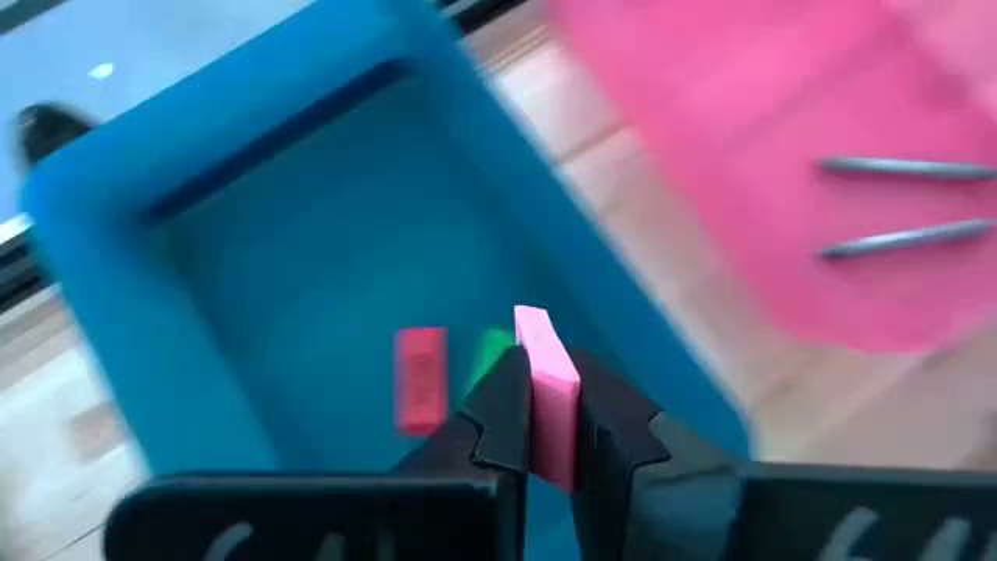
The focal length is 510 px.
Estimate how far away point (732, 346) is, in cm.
24.6
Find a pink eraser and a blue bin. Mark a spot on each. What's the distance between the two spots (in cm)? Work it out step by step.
Pink eraser: at (421, 343), depth ~ 24.1 cm
Blue bin: at (317, 204), depth ~ 26.3 cm
Gap across the image ~ 9.1 cm
Depth gap = 26.3 - 24.1 = 2.2 cm
Total distance = sqrt(gap across the image**2 + depth gap**2) = sqrt(9.1**2 + 2.2**2) = 9.4 cm
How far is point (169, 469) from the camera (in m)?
0.187
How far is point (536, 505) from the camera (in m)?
0.230
